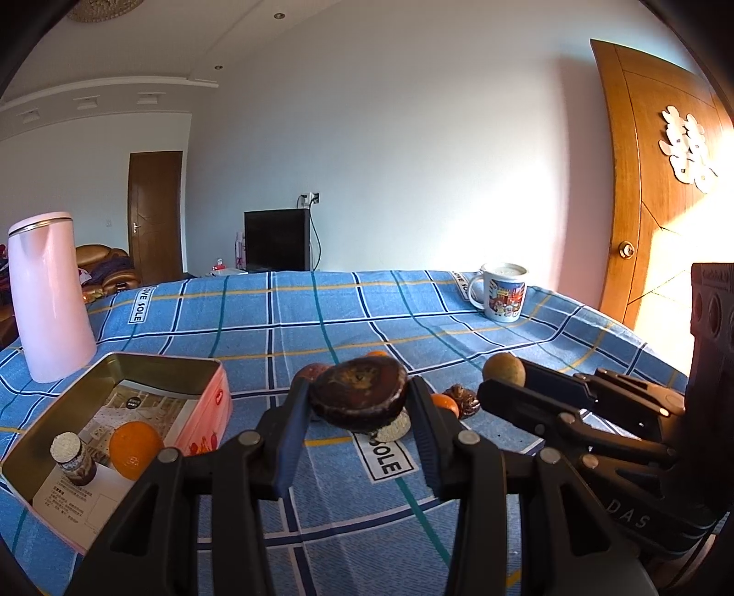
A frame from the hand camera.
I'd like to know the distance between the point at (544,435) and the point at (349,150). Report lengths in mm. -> about 1729 millimetres
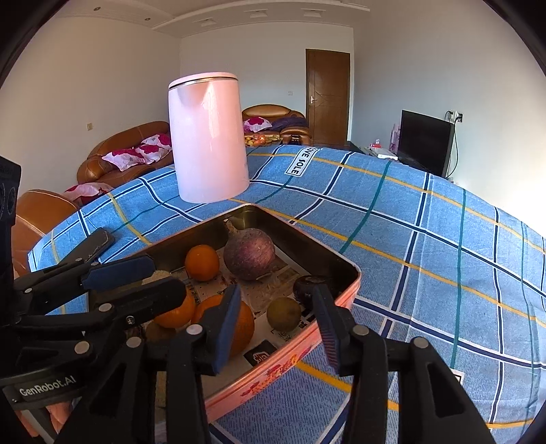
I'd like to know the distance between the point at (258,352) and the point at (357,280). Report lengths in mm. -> about 90 millimetres
